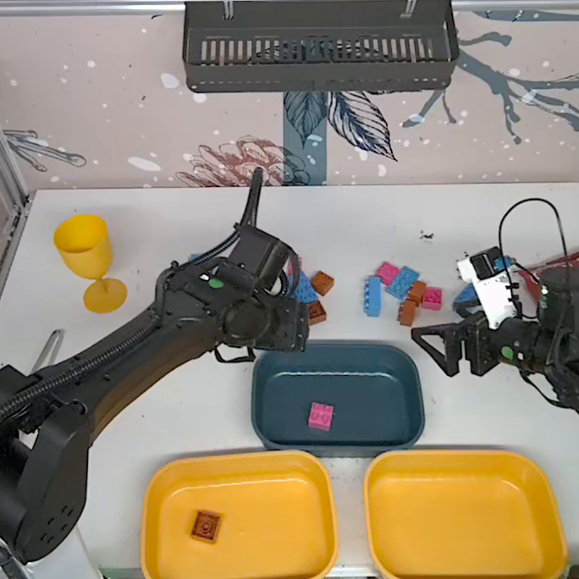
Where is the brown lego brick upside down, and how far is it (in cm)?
(205, 526), 81.2 cm
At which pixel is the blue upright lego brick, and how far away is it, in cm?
(373, 295), 106.2 cm
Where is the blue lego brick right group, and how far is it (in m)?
(405, 277), 1.106 m
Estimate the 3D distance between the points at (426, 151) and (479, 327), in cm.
58.5
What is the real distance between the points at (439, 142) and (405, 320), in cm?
39.2
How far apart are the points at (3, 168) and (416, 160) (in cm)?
82.1
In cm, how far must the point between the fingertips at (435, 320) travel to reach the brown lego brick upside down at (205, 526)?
41.2
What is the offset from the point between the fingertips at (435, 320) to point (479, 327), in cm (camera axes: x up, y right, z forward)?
0.5, 2.6, -10.5
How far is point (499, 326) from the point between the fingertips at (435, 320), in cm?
10.9
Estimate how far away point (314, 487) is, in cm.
85.5
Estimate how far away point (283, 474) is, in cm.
86.4
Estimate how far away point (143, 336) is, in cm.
55.3
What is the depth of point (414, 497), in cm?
86.0
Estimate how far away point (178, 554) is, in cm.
81.0
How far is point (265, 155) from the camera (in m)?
1.24
